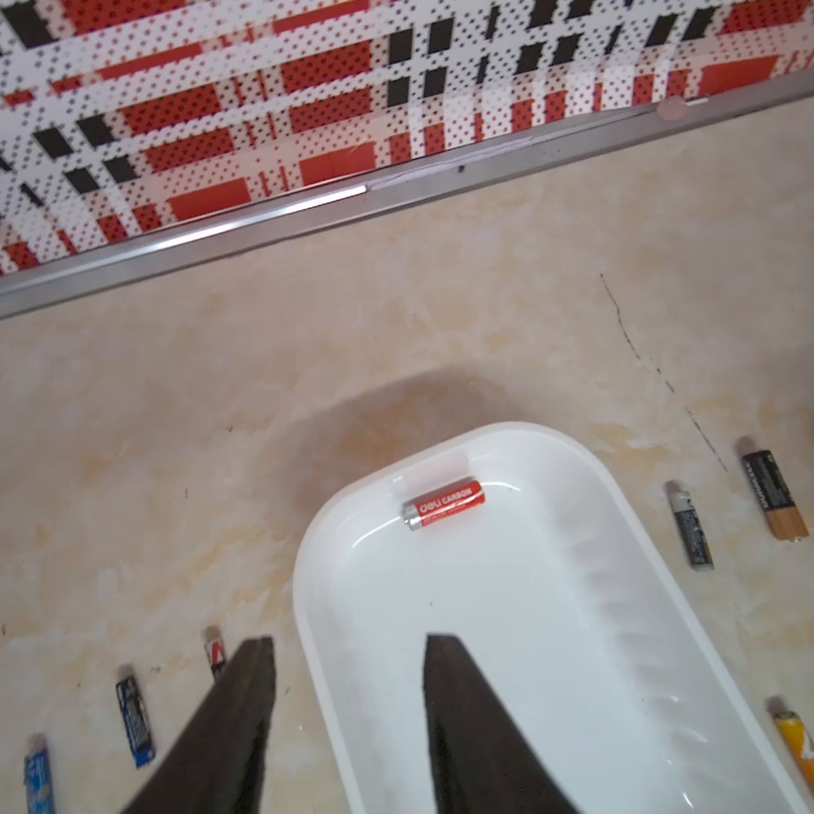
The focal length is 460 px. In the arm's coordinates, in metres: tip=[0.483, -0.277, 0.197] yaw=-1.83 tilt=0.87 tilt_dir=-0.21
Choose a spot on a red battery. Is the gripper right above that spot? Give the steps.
Red battery: at (454, 498)
Going straight down, the gripper lands at: (365, 626)
Gap right in the image ≈ 0.056 m
Gap up in the image ≈ 0.066 m
Image right, in the arm's axes = (cos(yaw), sin(yaw)) = (cos(-1.83), sin(-1.83)) = (-0.256, -0.967)
Image up, in the arm's axes = (-sin(yaw), cos(yaw)) = (0.967, -0.256)
Move = gap right · image right + gap up · image up = 0.056 · (-0.256, -0.967) + 0.066 · (0.967, -0.256) = (0.049, -0.071) m
Goal = tip + move = (0.483, -0.277) + (0.049, -0.071) = (0.532, -0.348) m
Distance to move = √(0.049² + (-0.071)²) = 0.086 m
Lined up (within 0.02 m)? 0.086 ≥ 0.02, so no
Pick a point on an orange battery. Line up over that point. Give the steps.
Orange battery: at (789, 722)
Going straight down, the gripper lands at: (365, 626)
Gap right in the image ≈ 0.221 m
Gap up in the image ≈ -0.044 m
Image right, in the arm's axes = (cos(yaw), sin(yaw)) = (cos(-1.83), sin(-1.83)) = (-0.256, -0.967)
Image up, in the arm's axes = (-sin(yaw), cos(yaw)) = (0.967, -0.256)
Move = gap right · image right + gap up · image up = 0.221 · (-0.256, -0.967) + (-0.044) · (0.967, -0.256) = (-0.099, -0.202) m
Goal = tip + move = (0.483, -0.277) + (-0.099, -0.202) = (0.384, -0.479) m
Distance to move = √((-0.099)² + (-0.202)²) = 0.225 m
Lined up before moving (within 0.02 m)? 0.225 ≥ 0.02, so no
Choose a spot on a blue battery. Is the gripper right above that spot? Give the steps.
Blue battery: at (38, 784)
Going straight down, the gripper lands at: (365, 626)
Gap right in the image ≈ -0.178 m
Gap up in the image ≈ -0.072 m
Image right, in the arm's axes = (cos(yaw), sin(yaw)) = (cos(-1.83), sin(-1.83)) = (-0.256, -0.967)
Image up, in the arm's axes = (-sin(yaw), cos(yaw)) = (0.967, -0.256)
Move = gap right · image right + gap up · image up = -0.178 · (-0.256, -0.967) + (-0.072) · (0.967, -0.256) = (-0.024, 0.191) m
Goal = tip + move = (0.483, -0.277) + (-0.024, 0.191) = (0.459, -0.086) m
Distance to move = √((-0.024)² + 0.191²) = 0.193 m
Lined up (within 0.02 m)? 0.193 ≥ 0.02, so no
